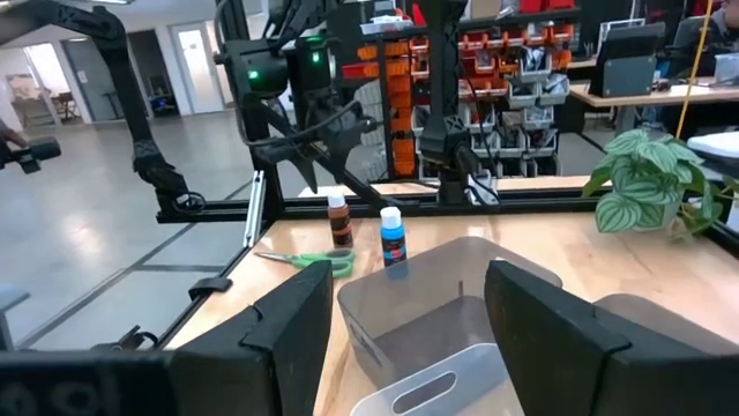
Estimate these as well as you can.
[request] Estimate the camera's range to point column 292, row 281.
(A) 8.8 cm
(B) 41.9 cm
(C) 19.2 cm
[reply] (A) 8.8 cm
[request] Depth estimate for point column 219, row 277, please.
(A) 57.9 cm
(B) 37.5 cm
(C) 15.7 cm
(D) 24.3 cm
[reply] (A) 57.9 cm
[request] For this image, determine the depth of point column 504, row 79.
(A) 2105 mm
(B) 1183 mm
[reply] (A) 2105 mm
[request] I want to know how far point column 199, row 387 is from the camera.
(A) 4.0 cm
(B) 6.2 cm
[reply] (A) 4.0 cm
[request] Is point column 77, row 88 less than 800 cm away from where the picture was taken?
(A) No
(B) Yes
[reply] (B) Yes
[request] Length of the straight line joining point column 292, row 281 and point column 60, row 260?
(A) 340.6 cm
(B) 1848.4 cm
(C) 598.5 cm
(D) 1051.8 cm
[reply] (A) 340.6 cm
